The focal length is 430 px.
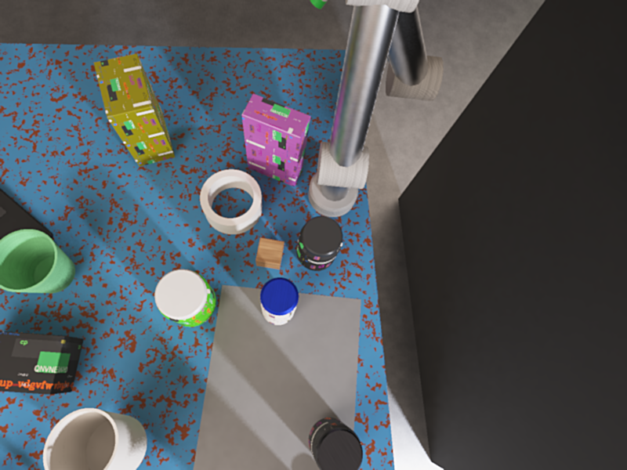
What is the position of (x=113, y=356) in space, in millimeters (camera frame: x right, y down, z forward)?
(-311, 188, 661)

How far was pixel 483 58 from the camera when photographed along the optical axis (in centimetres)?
198.5

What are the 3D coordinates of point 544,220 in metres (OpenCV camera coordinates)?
(0.443, -0.028, 0.816)

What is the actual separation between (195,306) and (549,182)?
671mm

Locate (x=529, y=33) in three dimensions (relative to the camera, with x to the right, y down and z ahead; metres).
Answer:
(0.430, -0.402, 0.847)

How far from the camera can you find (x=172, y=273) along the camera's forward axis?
61.0cm

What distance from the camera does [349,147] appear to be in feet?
1.96

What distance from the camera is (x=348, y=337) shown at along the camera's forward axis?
2.304 ft

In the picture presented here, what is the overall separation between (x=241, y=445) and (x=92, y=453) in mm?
203

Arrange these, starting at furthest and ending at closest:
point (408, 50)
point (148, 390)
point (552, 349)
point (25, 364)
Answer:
1. point (552, 349)
2. point (148, 390)
3. point (25, 364)
4. point (408, 50)

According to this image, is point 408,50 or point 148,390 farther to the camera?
point 148,390

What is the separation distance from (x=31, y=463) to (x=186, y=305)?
0.32 m

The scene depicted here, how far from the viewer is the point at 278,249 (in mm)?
695

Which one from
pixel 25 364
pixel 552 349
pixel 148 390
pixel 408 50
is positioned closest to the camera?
pixel 408 50

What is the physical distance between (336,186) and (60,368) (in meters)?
0.48

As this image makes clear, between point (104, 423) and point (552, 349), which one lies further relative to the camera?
point (552, 349)

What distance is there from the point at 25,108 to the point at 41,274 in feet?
1.04

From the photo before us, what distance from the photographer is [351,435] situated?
0.55 metres

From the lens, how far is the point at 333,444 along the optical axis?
0.55 meters

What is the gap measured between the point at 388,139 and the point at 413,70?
124.2cm

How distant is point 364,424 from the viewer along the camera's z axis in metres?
0.67

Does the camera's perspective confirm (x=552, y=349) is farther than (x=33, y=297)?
Yes

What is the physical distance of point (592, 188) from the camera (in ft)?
2.28
